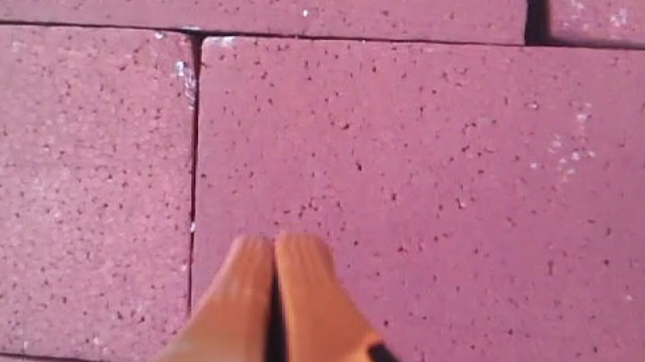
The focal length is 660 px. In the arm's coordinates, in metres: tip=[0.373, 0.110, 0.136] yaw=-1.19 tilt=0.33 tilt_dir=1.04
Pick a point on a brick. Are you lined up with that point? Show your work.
Brick: at (22, 152)
Spot straight below the gripper: (336, 175)
Gap right in the picture ≈ -0.115 m
Gap up in the picture ≈ 0.003 m
Picture right, in the arm's axes = (cos(yaw), sin(yaw)) = (cos(-1.19), sin(-1.19)) = (0.372, -0.928)
Picture up, in the arm's axes = (-sin(yaw), cos(yaw)) = (0.928, 0.372)
Move = gap right * picture right + gap up * picture up = -0.115 * (0.372, -0.928) + 0.003 * (0.928, 0.372) = (-0.040, 0.108) m
New position = tip + move = (0.373, 0.110) + (-0.040, 0.108) = (0.333, 0.218) m
Length of the move = sqrt((-0.040)^2 + 0.108^2) = 0.115 m
Lined up (within 0.02 m)? 0.115 >= 0.02, so no
